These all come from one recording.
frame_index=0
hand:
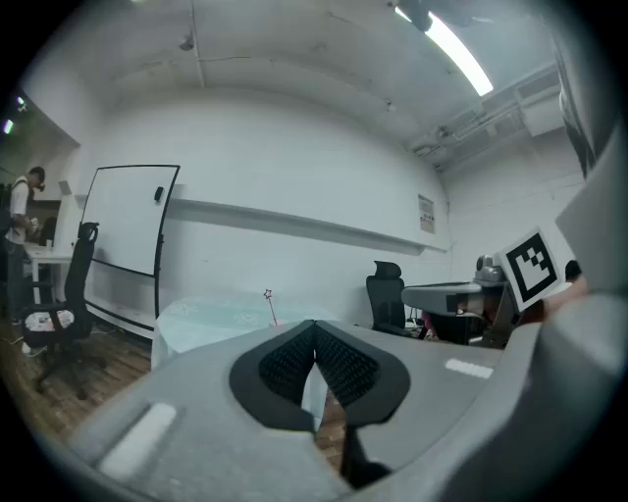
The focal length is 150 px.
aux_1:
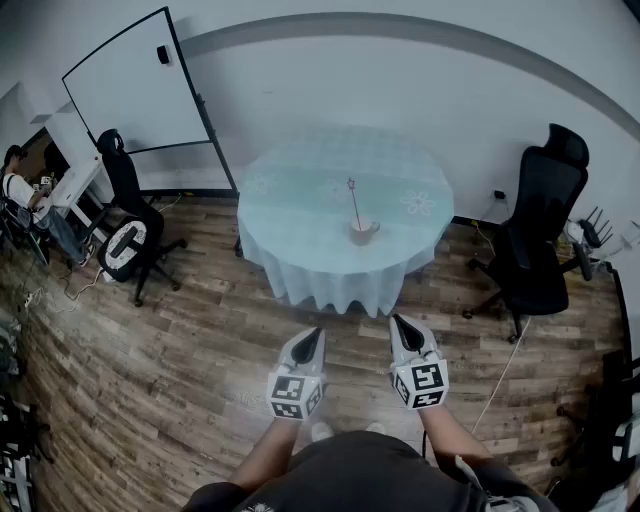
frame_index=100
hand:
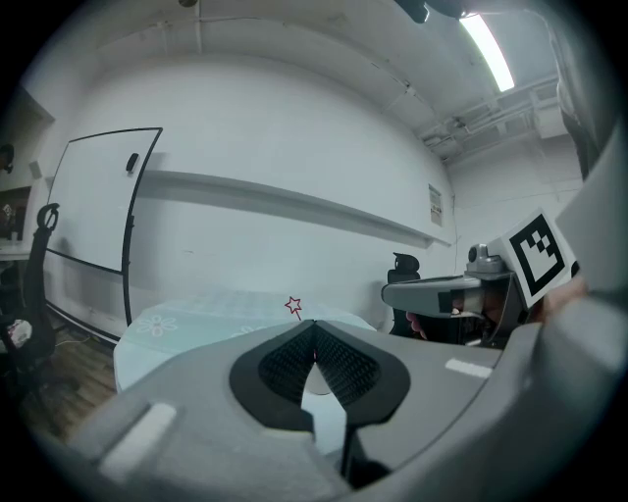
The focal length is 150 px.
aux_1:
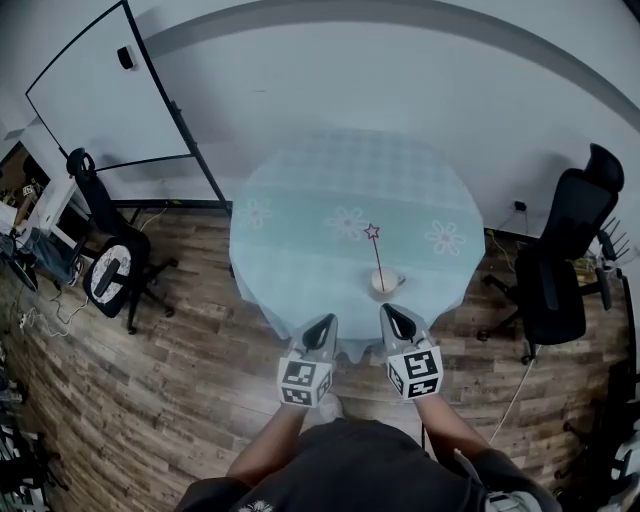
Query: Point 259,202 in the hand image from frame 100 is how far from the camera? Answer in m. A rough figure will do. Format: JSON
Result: {"result_m": 1.0}
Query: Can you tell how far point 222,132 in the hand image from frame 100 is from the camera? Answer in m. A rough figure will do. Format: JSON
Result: {"result_m": 0.8}
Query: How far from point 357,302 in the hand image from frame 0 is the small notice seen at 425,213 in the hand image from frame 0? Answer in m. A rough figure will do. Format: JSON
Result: {"result_m": 1.7}
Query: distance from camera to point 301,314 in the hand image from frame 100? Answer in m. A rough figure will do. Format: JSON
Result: {"result_m": 0.7}
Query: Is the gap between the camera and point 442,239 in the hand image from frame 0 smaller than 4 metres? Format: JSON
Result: {"result": true}
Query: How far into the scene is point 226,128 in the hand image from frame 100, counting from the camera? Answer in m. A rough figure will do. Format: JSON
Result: {"result_m": 0.8}
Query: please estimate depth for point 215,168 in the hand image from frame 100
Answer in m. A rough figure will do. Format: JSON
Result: {"result_m": 0.8}
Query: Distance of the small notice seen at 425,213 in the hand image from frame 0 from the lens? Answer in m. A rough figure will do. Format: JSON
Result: {"result_m": 1.9}
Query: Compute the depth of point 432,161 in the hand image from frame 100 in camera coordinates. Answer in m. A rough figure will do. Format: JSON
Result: {"result_m": 1.8}
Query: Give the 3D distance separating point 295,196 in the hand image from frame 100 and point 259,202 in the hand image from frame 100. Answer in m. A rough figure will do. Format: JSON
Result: {"result_m": 0.3}
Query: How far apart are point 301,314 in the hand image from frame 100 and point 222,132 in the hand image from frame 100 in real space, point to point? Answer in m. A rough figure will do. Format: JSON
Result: {"result_m": 1.3}
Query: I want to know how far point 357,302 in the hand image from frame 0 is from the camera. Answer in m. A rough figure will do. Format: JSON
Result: {"result_m": 1.6}
